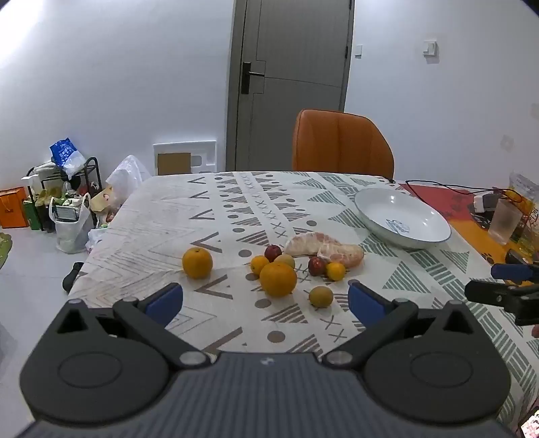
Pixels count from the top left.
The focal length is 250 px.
Of the small yellow citrus seen at <336, 271> and the white bowl, which sits deeper in the scene? Answer: the white bowl
Quick check: width of the large orange seen at <278, 277>? Answer: 42 millimetres
Let me know the depth of the large orange seen at <278, 277>. Answer: 273 millimetres
